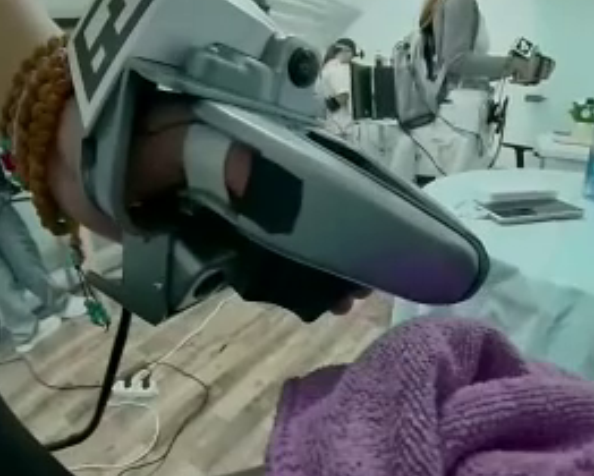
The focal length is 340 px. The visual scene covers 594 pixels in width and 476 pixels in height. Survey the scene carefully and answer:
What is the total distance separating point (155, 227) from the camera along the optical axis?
0.131 metres

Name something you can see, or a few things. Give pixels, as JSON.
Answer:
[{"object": "person", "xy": [468, 30]}]

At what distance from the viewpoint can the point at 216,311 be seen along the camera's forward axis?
1654 millimetres

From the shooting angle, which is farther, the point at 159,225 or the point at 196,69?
the point at 159,225

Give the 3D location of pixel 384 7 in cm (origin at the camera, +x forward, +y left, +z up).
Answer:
(318.5, -75.4, 240.6)

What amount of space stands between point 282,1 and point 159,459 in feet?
11.101

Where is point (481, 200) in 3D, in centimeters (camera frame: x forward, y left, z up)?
(47.5, -28.0, 6.5)

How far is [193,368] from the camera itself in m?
1.280

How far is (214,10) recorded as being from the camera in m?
0.111

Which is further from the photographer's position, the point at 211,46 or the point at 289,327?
the point at 289,327

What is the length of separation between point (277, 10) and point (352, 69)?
107.2cm

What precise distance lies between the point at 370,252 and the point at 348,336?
4.264 ft

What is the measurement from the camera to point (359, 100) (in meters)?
2.687

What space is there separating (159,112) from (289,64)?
55 millimetres

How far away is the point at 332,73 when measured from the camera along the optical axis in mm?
2802

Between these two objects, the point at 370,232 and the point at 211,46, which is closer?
the point at 370,232

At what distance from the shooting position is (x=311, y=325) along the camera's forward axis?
142.8cm

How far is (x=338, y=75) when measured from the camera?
275.6 centimetres
